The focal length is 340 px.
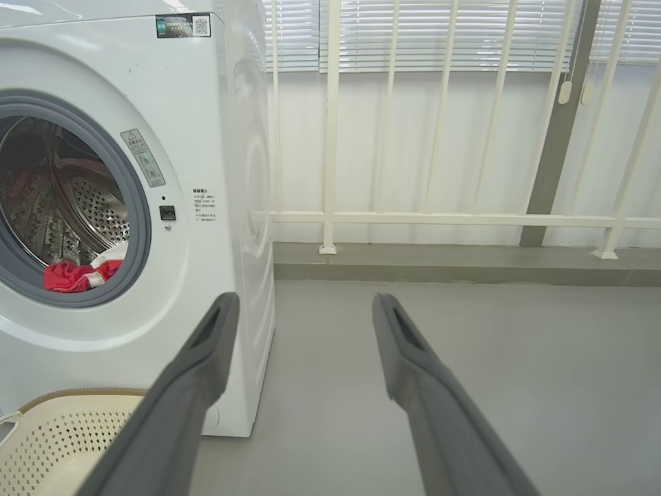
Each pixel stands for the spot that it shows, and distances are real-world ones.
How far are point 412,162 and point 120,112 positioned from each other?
1134 millimetres

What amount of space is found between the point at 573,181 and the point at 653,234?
40.5cm

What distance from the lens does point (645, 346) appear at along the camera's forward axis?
0.971 m

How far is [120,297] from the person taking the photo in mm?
528

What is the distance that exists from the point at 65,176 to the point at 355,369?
83.8 centimetres

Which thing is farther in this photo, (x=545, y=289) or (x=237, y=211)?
(x=545, y=289)

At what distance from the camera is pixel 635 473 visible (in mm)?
623

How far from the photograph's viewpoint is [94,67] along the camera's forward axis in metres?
0.384

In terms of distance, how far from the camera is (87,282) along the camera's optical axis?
1.798ft

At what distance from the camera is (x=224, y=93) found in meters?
0.424

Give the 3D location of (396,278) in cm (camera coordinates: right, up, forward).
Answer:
(24.7, -11.6, 132.5)

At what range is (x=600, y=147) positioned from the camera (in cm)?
128.7

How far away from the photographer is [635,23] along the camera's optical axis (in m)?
1.091

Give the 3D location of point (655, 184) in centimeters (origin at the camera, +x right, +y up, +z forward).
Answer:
(119.3, 23.4, 131.7)

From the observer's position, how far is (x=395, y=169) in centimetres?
137.6

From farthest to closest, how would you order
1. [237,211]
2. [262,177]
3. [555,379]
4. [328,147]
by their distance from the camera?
[328,147] > [555,379] > [262,177] > [237,211]

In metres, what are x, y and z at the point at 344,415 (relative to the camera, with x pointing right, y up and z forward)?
(0.029, -0.353, 0.718)

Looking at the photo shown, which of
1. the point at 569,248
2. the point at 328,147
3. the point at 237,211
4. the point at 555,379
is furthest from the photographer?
the point at 569,248

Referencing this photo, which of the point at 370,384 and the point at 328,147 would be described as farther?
the point at 328,147

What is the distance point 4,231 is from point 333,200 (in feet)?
3.226

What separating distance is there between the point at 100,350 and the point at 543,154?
1531mm

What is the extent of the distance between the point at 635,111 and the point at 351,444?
1.433m
